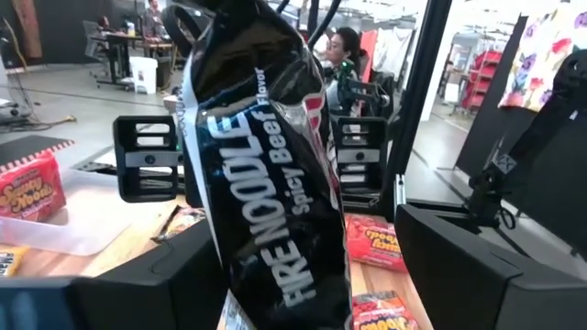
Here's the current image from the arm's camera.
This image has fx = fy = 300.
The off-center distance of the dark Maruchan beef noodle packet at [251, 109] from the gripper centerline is 20 millimetres left.
